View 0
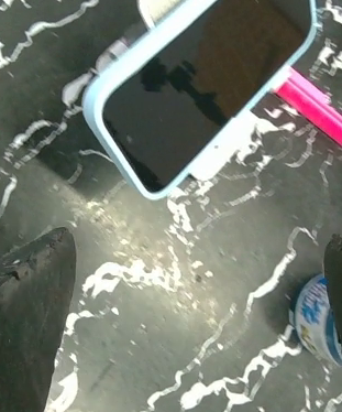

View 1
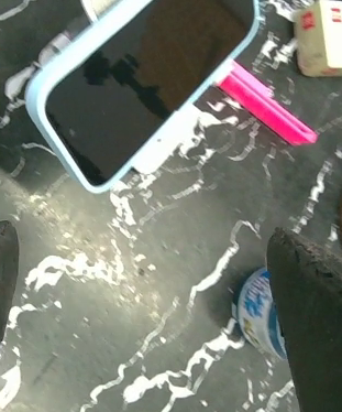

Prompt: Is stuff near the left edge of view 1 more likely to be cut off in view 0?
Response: No

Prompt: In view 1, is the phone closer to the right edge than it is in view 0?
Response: No

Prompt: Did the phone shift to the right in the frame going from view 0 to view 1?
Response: No

